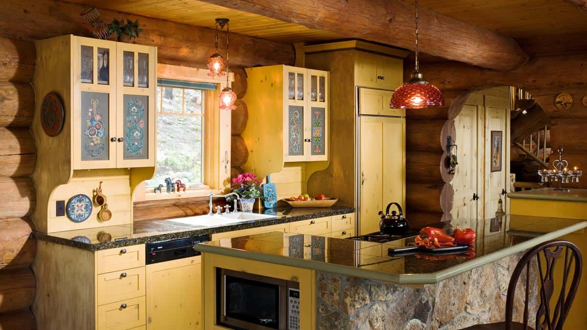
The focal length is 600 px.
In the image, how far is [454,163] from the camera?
22.3ft

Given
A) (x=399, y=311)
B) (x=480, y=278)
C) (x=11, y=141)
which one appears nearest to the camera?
(x=399, y=311)

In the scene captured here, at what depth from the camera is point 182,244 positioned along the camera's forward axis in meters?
4.39

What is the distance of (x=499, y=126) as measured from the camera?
8617mm

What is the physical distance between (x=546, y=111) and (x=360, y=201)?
2.21 meters

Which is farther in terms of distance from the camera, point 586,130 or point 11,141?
point 586,130

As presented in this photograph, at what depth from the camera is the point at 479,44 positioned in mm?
5746

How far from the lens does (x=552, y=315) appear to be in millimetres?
4633

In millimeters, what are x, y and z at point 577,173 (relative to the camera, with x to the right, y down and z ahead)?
(2662, 80, 5668)

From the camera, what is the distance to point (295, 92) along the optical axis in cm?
577

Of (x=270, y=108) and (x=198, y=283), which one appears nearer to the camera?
(x=198, y=283)

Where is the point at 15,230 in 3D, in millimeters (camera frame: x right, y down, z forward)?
(-1916, 454, 4172)

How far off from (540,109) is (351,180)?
213 inches

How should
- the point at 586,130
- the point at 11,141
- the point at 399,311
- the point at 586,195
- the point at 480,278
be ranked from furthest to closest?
the point at 586,130
the point at 586,195
the point at 11,141
the point at 480,278
the point at 399,311

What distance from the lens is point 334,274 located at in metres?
2.71

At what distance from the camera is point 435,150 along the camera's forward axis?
675 cm

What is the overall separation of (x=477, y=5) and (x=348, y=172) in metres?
2.05

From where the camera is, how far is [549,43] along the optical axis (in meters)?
6.23

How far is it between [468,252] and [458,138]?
4.64 metres

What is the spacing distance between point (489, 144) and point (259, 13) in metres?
5.54

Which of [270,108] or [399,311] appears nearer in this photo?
[399,311]

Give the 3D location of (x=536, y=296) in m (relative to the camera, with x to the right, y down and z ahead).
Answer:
(1.75, 0.95, 4.34)

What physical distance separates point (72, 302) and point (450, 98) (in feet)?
14.6
